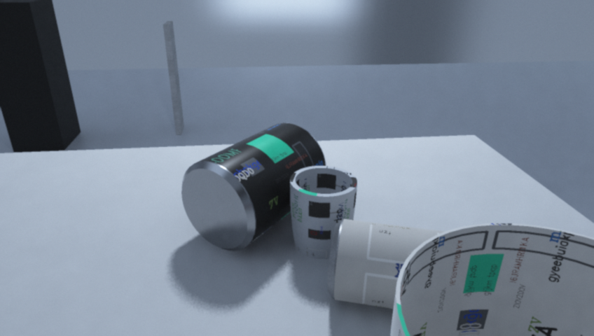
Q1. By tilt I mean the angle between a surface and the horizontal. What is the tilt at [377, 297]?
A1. 77°.

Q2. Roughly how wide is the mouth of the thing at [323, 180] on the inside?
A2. 0.043 meters.

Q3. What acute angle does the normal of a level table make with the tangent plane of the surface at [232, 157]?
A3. 83°.

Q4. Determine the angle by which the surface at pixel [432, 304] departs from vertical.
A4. 1°.

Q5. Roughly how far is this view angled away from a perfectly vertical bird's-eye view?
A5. 64°.

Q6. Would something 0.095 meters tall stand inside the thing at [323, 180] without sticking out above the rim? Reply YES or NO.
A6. NO.

